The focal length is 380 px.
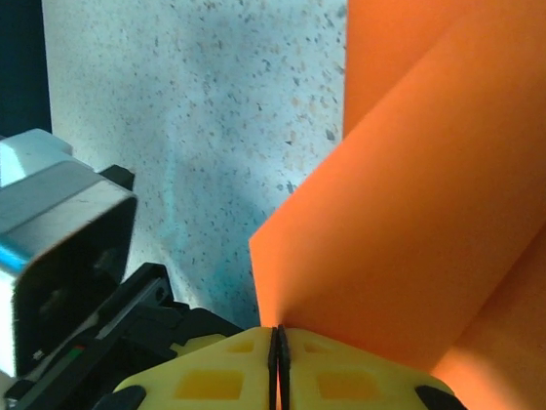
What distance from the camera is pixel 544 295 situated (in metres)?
0.072

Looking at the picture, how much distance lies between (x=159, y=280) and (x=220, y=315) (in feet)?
0.132

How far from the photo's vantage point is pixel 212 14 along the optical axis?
164mm

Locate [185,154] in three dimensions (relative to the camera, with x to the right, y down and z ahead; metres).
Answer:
(-0.046, -0.027, 0.202)

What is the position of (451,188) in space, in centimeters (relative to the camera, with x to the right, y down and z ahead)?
(3.2, -0.3, 6.8)

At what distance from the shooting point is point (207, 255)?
7.75 inches

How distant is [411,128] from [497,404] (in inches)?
2.44

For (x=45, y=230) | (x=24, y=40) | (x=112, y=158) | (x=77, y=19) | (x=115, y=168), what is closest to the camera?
(x=45, y=230)

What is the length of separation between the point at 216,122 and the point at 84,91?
258 mm

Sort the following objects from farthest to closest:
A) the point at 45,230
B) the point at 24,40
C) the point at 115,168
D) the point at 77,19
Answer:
the point at 24,40 → the point at 77,19 → the point at 115,168 → the point at 45,230

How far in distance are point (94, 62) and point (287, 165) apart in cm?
27.0

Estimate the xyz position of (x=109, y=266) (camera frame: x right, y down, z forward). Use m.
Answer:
(-0.049, 0.019, 0.114)

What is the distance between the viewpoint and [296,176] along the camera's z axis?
13.4cm

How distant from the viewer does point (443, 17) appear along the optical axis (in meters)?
0.081

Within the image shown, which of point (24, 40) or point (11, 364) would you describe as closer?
point (11, 364)

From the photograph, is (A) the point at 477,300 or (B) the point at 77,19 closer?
(A) the point at 477,300

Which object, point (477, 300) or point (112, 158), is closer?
point (477, 300)

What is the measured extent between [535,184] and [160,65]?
0.653 ft

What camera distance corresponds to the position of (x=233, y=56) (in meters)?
0.155

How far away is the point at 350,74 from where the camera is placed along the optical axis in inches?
4.21

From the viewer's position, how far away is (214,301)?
0.196m

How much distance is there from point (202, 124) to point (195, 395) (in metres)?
0.137

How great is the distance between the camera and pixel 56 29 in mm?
438
